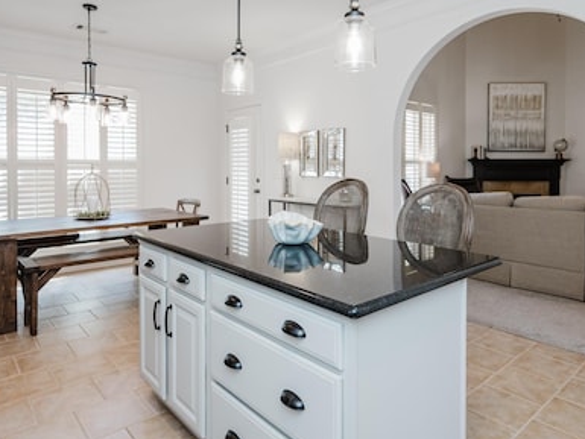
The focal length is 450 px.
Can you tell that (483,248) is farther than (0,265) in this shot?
Yes

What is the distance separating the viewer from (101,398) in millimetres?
2555

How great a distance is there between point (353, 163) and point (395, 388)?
338 centimetres

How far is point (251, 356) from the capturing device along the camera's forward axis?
5.31ft

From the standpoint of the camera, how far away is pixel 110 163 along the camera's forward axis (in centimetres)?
569

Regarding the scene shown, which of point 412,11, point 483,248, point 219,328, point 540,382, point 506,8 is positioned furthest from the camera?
point 483,248

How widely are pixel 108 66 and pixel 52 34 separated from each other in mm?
734

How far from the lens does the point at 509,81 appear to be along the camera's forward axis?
24.6 feet

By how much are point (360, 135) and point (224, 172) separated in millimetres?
2820

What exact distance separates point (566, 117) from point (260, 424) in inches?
312

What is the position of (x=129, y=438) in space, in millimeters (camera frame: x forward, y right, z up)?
(2189, -764, -1026)

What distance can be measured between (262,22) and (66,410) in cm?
384

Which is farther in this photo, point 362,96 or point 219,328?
point 362,96

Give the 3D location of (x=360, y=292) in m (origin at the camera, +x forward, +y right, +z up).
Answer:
(1.32, 0.20, -0.21)

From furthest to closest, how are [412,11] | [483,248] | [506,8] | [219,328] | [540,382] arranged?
[483,248] > [412,11] > [506,8] > [540,382] > [219,328]

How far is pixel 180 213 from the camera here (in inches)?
195

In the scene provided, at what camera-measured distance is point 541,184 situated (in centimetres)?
737

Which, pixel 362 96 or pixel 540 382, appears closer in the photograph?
pixel 540 382

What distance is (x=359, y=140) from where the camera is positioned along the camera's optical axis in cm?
452

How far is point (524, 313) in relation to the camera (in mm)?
3782

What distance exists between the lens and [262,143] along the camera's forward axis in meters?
5.99

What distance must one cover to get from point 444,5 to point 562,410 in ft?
9.88

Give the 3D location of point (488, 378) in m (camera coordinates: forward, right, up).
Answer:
(2.72, 1.17, -0.94)
